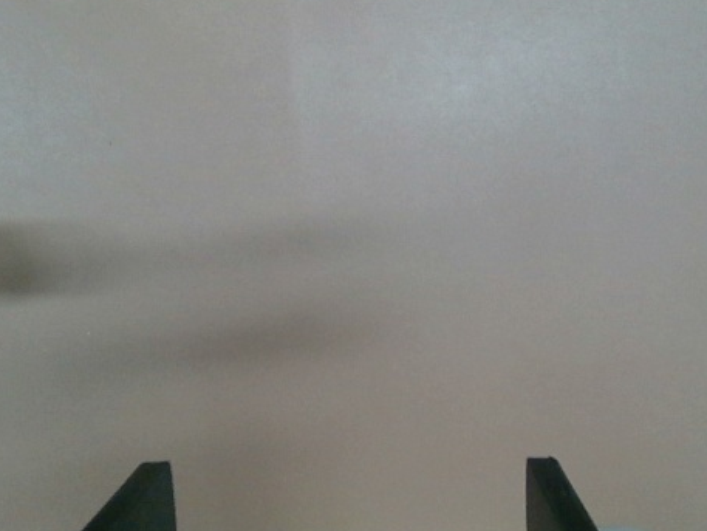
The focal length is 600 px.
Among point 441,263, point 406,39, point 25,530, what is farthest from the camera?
point 25,530

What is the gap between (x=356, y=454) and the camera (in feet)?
2.193

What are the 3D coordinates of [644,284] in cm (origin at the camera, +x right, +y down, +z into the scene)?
(30.8, 2.0, 61.4)

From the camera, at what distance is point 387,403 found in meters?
0.654

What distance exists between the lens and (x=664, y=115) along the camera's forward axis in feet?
1.893

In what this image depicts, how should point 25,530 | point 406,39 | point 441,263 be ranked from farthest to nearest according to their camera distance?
1. point 25,530
2. point 441,263
3. point 406,39

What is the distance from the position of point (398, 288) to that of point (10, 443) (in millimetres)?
461

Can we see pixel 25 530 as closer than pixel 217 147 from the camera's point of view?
No

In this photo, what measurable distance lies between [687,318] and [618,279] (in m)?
0.090

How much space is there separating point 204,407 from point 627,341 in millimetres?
463

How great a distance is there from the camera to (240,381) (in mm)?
656

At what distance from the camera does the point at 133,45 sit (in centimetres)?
58.9

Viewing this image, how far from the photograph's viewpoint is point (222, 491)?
2.246 feet

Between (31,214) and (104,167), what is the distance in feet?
0.299

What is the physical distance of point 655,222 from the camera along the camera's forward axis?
0.600 m

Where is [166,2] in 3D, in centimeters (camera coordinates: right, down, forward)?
(-18.0, -25.4, 57.9)

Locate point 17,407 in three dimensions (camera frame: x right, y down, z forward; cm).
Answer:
(-36.3, 15.4, 67.2)

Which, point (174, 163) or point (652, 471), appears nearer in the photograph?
point (174, 163)

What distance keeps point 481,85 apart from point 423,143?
0.080 m

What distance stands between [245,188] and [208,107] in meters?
0.086

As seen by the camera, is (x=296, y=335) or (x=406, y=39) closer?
(x=406, y=39)

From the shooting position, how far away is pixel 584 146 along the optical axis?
58.7cm

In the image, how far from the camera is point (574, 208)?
0.601 meters
